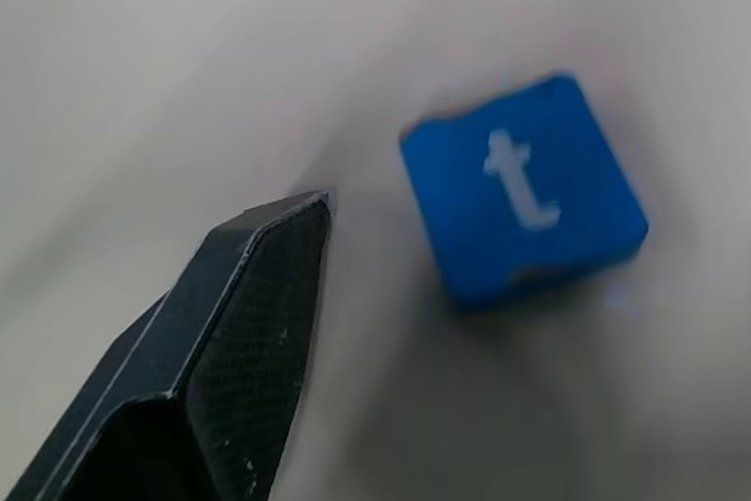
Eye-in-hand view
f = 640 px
Operator: The blue block at [524, 190] — depth in mm?
Robot: 94 millimetres
Operator: Please work out how wide the blue block at [524, 190] is. I need it in mm.
Robot: 30 millimetres
